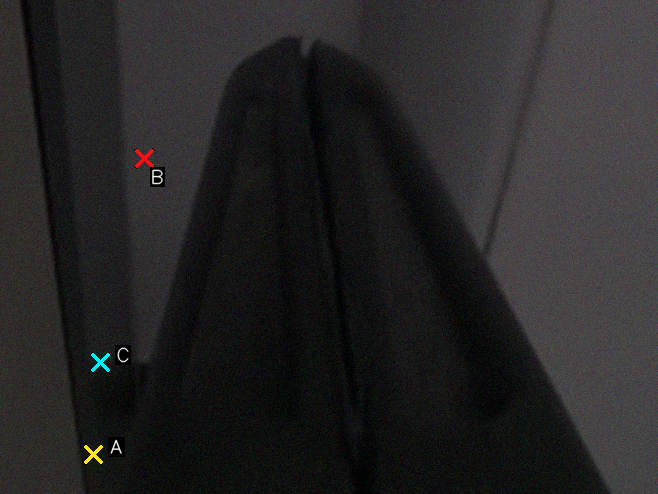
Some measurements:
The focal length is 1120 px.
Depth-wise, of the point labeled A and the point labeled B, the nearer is the point labeled A.
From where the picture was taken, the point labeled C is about 617 mm away.
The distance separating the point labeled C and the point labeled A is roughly 53 mm.
